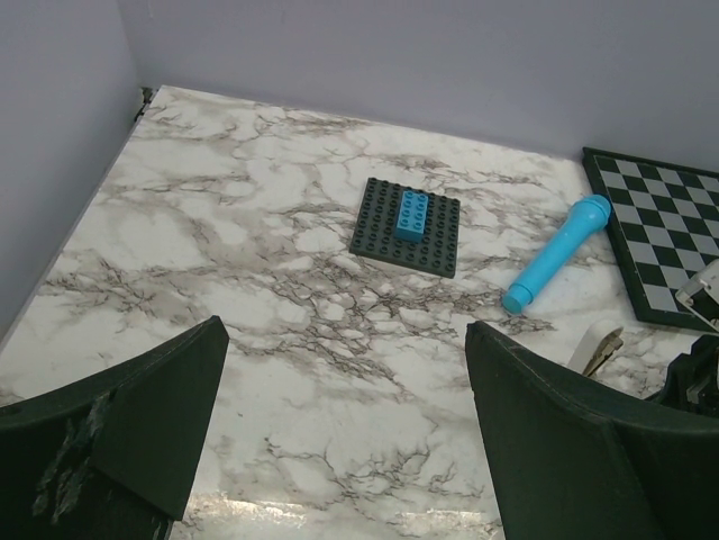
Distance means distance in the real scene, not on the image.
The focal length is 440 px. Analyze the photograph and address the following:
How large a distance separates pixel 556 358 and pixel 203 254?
15.97 inches

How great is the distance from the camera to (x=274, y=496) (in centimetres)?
36.0

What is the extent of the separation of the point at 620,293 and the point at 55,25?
0.719 metres

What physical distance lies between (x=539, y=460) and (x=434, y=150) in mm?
620

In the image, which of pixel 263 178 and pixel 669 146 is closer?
pixel 263 178

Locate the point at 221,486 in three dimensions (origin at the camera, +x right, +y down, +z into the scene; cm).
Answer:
(-11.5, 17.3, 35.8)

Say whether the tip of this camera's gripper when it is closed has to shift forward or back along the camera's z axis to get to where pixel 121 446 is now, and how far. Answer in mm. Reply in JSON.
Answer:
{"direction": "back", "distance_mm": 63}

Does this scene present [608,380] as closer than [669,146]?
Yes

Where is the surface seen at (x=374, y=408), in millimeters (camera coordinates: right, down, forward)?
(11, 126, 416)

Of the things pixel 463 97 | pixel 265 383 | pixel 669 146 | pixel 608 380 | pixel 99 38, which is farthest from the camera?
pixel 669 146

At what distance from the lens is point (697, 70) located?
0.591 m

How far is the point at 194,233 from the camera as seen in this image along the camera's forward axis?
1.644ft

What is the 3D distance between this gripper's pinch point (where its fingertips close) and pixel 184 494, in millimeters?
66

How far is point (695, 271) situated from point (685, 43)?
296 mm

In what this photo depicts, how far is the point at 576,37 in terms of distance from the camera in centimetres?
56.8

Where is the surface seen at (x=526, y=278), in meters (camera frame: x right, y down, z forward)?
(0.188, 0.004, 0.505)

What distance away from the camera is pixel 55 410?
2.95 inches

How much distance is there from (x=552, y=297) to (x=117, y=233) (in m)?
0.509

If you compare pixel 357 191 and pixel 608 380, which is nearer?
pixel 608 380

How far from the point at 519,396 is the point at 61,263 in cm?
49.6

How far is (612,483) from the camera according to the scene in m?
0.063

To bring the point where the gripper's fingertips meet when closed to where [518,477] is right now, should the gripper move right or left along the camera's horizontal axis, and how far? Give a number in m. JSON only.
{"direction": "right", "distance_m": 0.042}

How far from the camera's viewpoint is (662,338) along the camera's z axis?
0.523 meters

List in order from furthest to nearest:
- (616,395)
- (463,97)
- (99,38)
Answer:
(463,97)
(99,38)
(616,395)

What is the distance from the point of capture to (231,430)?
0.385m

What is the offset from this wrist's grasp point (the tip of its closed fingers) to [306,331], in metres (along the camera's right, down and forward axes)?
(-0.051, 0.039, 0.303)

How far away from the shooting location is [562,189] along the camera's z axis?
0.657 m
